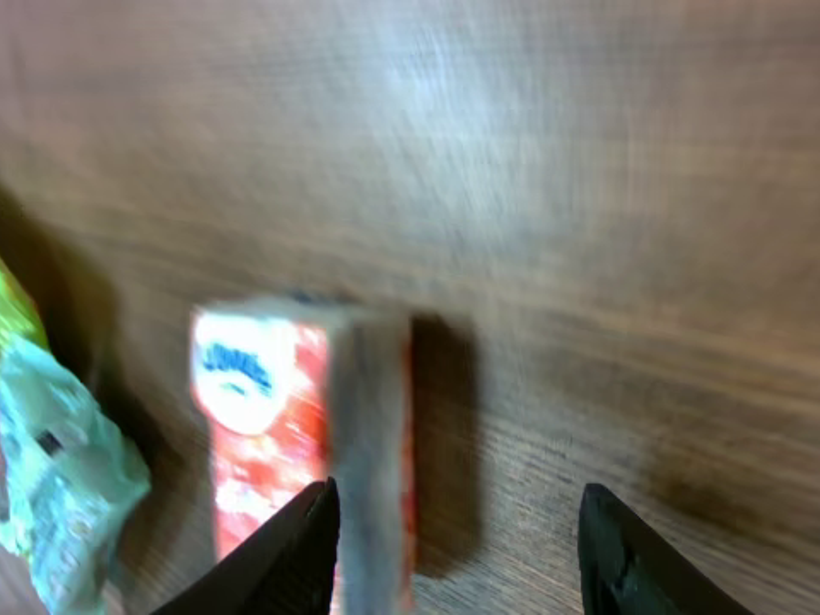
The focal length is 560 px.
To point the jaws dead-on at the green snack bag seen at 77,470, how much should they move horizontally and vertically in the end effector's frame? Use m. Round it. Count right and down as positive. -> -0.13, 0.06
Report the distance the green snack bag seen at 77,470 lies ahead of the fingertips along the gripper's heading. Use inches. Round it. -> 3
